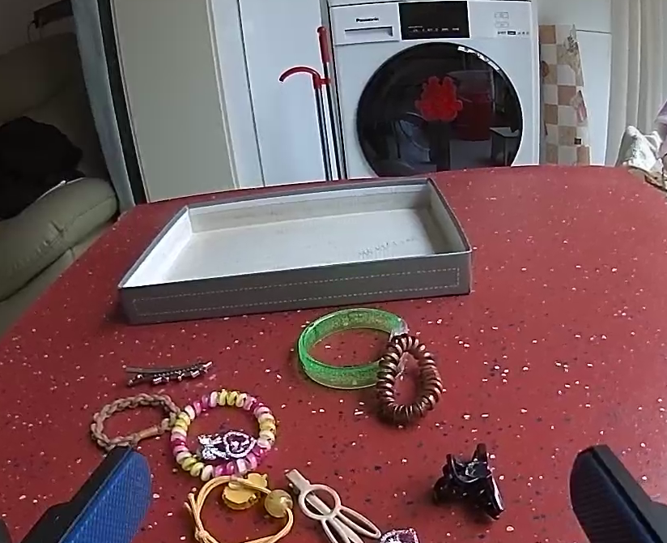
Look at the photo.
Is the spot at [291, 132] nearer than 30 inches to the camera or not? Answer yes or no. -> no
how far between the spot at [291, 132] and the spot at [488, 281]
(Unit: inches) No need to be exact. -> approx. 47 inches
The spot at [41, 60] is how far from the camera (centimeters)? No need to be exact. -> approx. 142 centimeters
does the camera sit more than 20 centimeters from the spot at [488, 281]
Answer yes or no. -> yes
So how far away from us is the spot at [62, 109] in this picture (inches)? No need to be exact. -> approx. 56 inches
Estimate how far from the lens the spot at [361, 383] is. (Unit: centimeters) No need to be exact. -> approx. 30 centimeters
